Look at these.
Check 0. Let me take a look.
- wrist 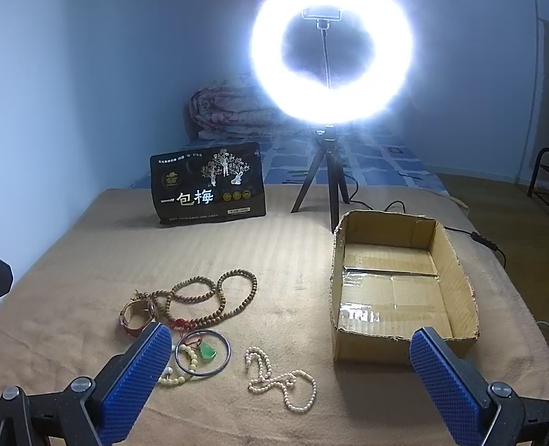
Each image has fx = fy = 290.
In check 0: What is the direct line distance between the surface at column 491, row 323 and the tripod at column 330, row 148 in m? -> 0.417 metres
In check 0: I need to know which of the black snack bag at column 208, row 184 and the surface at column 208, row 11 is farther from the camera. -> the surface at column 208, row 11
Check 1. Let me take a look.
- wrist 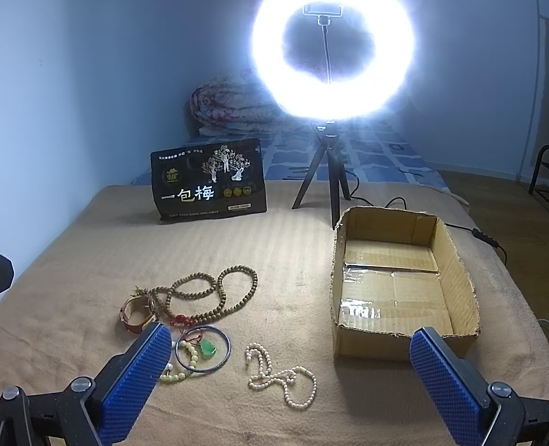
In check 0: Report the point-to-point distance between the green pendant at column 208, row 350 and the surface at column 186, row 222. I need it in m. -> 0.345 metres
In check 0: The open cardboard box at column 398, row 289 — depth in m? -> 0.389 metres
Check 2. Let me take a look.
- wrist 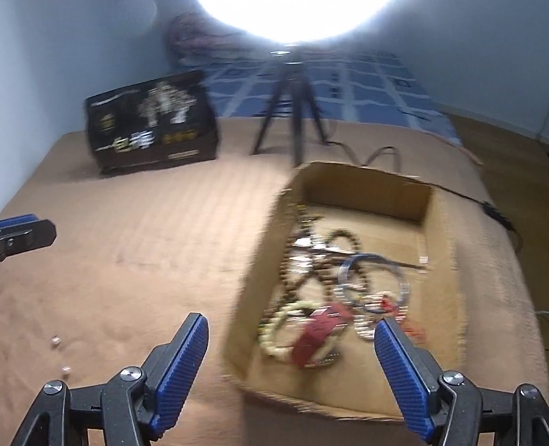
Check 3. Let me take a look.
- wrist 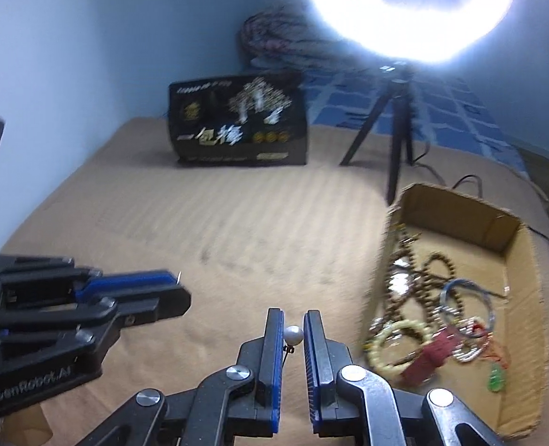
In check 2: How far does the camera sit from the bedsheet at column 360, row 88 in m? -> 0.780 metres
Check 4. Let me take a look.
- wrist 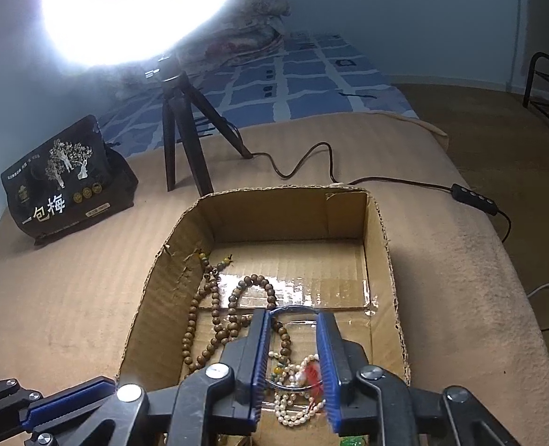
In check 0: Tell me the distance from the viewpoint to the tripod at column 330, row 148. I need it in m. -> 0.536 metres
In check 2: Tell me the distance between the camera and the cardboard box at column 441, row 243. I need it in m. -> 0.264 metres
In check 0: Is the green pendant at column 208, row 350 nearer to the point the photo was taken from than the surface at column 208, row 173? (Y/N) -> Y
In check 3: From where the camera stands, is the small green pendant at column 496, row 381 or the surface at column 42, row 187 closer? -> the small green pendant at column 496, row 381
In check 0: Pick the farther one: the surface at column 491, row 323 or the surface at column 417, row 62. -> the surface at column 417, row 62
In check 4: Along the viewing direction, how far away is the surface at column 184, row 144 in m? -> 0.320 metres
